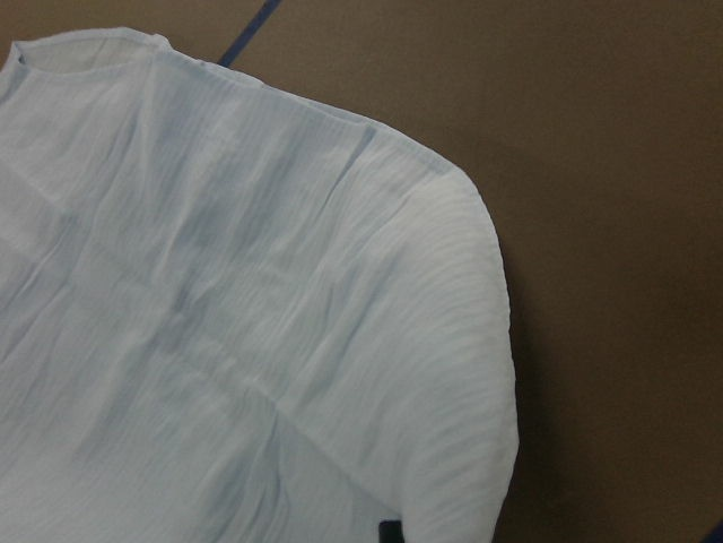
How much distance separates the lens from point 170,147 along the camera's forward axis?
0.36m

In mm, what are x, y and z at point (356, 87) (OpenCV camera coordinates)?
(-4, -115, 331)

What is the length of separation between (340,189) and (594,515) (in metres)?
0.21

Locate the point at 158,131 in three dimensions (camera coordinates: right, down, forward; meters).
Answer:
(-0.144, -0.097, 0.368)

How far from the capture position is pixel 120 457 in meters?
0.33

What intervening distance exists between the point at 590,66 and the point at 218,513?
322mm

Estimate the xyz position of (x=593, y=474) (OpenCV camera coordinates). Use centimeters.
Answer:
(10.9, 9.7, 24.7)

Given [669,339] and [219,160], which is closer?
[669,339]

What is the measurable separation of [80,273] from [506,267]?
0.29m

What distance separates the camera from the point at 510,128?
0.962ft

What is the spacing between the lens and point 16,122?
0.42 meters

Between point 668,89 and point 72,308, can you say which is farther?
point 72,308

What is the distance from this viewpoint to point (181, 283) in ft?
1.10

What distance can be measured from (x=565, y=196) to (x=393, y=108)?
0.12 metres

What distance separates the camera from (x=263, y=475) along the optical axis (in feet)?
0.96

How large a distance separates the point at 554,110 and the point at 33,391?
380 millimetres

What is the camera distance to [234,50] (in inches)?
14.40

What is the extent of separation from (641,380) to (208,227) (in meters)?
0.26

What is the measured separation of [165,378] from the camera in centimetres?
32.7

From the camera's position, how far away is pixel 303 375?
295 mm

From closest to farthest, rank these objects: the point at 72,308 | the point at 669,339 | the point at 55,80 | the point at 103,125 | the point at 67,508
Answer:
the point at 669,339, the point at 67,508, the point at 72,308, the point at 103,125, the point at 55,80

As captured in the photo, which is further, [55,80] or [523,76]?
[55,80]

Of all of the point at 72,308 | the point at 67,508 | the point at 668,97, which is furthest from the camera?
the point at 72,308
